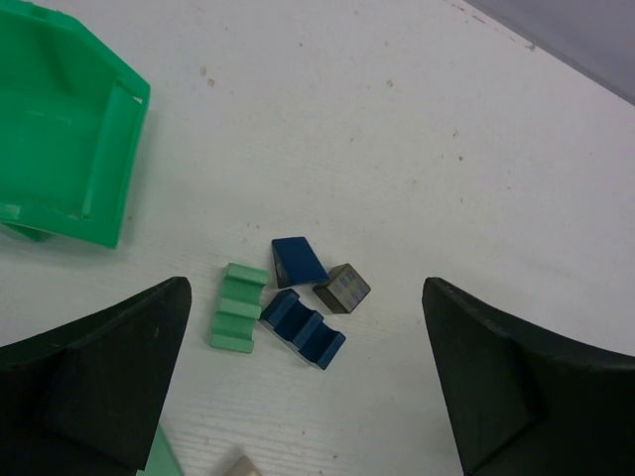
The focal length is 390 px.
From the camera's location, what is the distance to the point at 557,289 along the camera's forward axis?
1.448 feet

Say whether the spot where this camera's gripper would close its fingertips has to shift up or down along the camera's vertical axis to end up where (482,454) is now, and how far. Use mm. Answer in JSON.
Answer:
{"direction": "down", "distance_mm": 29}

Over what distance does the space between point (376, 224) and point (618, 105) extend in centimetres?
45.9

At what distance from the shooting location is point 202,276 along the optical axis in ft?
0.965

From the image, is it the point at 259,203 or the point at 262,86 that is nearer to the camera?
the point at 259,203

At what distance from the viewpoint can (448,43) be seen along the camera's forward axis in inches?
17.47

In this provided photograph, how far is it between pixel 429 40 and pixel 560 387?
45.3 centimetres

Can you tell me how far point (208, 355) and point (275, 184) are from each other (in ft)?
0.481

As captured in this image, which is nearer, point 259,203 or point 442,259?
point 259,203

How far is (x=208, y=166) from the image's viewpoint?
31.2 cm

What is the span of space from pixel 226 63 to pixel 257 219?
0.141 m

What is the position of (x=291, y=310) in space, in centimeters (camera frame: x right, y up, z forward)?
(-2.5, -5.3, 29.7)

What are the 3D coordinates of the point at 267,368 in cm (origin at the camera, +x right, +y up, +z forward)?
(-4.4, -9.9, 29.9)

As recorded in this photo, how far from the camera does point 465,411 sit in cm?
10.7

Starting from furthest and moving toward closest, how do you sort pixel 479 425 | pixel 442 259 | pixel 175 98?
pixel 442 259 → pixel 175 98 → pixel 479 425

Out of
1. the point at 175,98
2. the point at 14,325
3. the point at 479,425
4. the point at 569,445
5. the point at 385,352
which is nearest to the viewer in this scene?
the point at 569,445

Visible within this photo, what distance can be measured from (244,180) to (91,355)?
0.805 feet

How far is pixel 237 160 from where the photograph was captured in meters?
0.322

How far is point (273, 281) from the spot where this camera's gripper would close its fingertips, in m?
0.169

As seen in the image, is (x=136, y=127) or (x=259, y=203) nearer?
(x=136, y=127)

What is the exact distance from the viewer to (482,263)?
40.1cm

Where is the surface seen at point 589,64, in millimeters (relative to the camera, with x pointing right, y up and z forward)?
(375, 248, 538)

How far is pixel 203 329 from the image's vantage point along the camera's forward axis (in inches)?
11.32

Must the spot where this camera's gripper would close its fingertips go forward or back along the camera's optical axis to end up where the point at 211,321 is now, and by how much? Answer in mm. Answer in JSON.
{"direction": "forward", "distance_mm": 126}

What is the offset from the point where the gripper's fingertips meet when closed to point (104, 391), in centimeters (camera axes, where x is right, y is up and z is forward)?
(-4.5, -1.2, -5.5)

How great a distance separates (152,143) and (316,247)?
0.507ft

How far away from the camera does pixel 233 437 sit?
28.2cm
